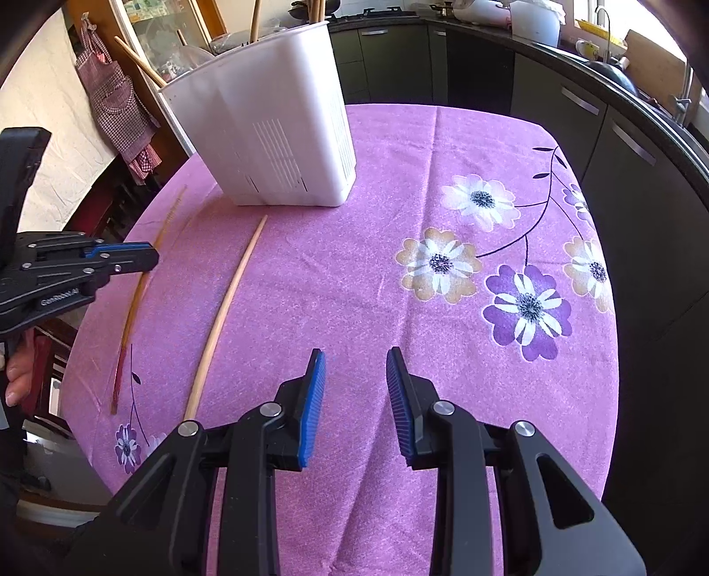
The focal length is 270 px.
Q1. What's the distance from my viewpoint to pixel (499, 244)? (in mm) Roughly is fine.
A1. ~187 millimetres

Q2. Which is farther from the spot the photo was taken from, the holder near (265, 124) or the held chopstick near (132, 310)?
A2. The held chopstick

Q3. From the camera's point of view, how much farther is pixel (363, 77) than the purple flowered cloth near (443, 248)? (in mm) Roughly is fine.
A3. ~1047 millimetres

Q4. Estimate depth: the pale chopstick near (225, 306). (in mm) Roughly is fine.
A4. ~201 millimetres

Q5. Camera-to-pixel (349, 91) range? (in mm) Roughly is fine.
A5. ~1323 millimetres

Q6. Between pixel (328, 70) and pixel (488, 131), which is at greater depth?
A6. Pixel (488, 131)

